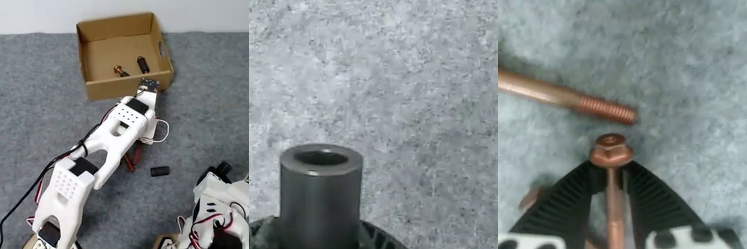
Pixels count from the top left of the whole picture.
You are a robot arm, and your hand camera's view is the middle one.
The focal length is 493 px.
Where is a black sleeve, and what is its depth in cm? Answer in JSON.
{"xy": [319, 206], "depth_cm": 11.1}
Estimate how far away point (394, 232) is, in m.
0.23
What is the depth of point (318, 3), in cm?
28.7
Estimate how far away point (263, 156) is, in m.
0.26
